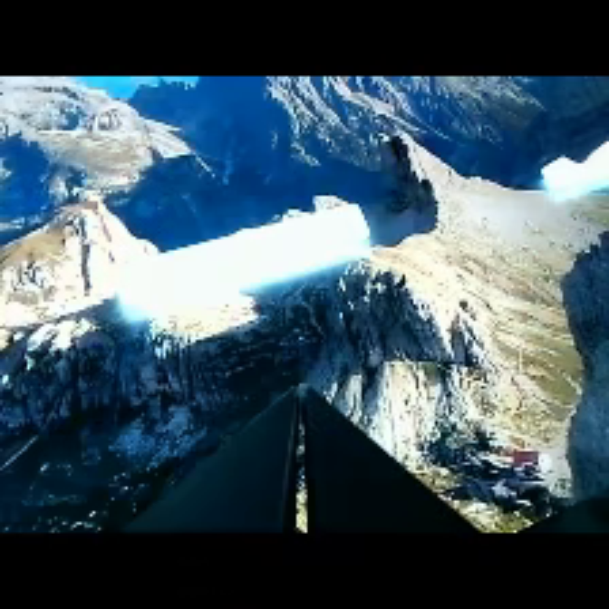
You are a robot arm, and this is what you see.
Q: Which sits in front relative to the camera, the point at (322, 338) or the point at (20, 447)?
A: The point at (20, 447) is closer to the camera.
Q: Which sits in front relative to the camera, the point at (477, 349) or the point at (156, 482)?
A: The point at (156, 482) is closer to the camera.
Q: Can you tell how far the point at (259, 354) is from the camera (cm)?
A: Approximately 51.5 cm.
